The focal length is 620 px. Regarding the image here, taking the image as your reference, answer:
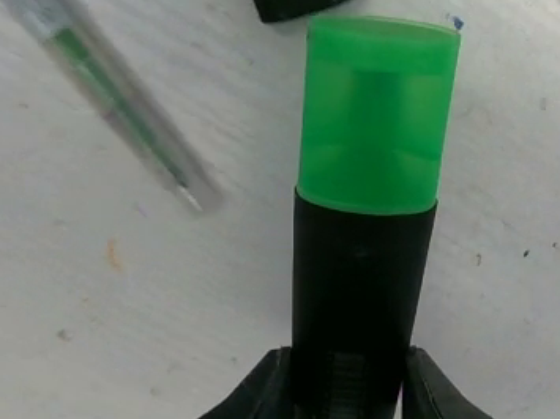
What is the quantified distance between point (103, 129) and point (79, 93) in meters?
0.010

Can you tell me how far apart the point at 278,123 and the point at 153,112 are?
0.103ft

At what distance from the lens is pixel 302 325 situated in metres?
0.134

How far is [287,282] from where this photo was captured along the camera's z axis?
0.584 ft

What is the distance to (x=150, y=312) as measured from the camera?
18.5 cm

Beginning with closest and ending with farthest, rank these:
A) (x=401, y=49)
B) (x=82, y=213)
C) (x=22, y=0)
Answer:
(x=401, y=49) < (x=22, y=0) < (x=82, y=213)

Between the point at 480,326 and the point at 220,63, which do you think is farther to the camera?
the point at 480,326

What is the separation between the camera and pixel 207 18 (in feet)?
0.505

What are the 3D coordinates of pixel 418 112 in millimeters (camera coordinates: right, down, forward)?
(25, -17, 110)

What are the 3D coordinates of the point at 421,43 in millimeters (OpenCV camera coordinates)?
(24, -28, 105)

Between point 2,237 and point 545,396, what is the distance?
16.8cm

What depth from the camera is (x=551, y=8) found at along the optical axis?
0.478 feet

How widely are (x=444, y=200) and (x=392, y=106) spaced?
0.208ft

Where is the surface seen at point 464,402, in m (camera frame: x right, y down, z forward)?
(0.031, 0.033, 0.101)

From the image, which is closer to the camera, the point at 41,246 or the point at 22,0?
the point at 22,0

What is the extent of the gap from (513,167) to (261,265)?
0.074m

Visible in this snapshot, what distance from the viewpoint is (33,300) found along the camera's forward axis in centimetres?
18.6

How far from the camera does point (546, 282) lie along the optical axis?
17.1 centimetres

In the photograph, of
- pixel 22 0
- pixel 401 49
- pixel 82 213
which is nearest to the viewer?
pixel 401 49

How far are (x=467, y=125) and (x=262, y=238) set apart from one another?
0.206ft

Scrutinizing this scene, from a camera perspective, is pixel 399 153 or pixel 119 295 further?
pixel 119 295

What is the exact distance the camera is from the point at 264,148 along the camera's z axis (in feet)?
0.539

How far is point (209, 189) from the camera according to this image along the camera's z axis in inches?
6.68
